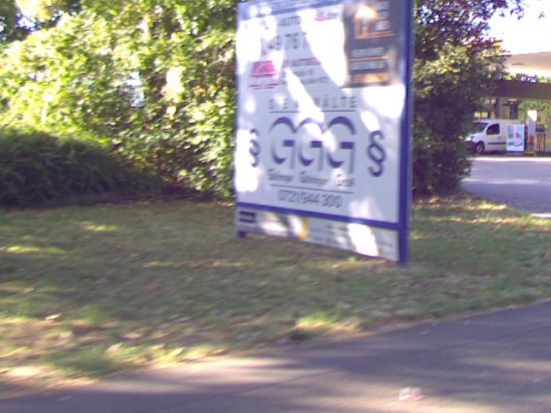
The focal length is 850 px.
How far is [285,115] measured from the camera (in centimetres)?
1003

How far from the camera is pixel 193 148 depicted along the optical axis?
661 inches

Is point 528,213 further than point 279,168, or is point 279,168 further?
point 528,213

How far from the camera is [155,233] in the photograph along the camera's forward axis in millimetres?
11571

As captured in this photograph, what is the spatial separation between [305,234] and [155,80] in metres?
9.95

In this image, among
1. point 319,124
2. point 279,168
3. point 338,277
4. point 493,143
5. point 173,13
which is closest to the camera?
point 338,277

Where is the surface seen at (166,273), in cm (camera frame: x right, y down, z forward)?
(-103, 61, 834)

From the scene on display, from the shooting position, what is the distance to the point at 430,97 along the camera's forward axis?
16.7 m

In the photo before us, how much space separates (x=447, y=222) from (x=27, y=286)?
633 cm

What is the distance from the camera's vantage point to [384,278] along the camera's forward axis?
7.92 m

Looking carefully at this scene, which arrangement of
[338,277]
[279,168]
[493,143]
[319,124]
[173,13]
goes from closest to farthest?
[338,277]
[319,124]
[279,168]
[173,13]
[493,143]

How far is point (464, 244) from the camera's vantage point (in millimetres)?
9973

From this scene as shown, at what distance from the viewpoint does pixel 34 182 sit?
1487 cm

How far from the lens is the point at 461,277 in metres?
8.09

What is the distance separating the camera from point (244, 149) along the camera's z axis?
1075 cm

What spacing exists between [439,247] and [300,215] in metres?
1.63

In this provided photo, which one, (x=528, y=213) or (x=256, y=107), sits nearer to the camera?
(x=256, y=107)

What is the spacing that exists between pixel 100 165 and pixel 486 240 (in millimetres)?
7891

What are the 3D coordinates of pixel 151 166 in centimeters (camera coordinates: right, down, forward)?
(-235, -76, 1654)

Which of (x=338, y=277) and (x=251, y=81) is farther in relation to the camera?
(x=251, y=81)

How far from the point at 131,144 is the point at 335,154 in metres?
7.67

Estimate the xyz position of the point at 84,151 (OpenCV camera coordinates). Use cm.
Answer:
(-341, -96, 1559)

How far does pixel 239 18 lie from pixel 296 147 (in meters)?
1.95
